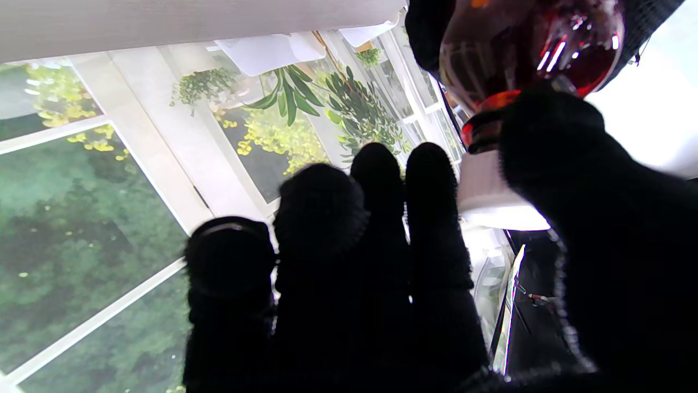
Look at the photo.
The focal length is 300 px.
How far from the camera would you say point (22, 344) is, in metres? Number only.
0.288

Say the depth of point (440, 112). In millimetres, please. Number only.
1210

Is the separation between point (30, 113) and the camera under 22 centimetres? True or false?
False.

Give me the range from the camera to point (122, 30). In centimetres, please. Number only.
36.3

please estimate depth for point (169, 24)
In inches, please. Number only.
15.7

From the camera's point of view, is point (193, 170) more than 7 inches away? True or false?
True.

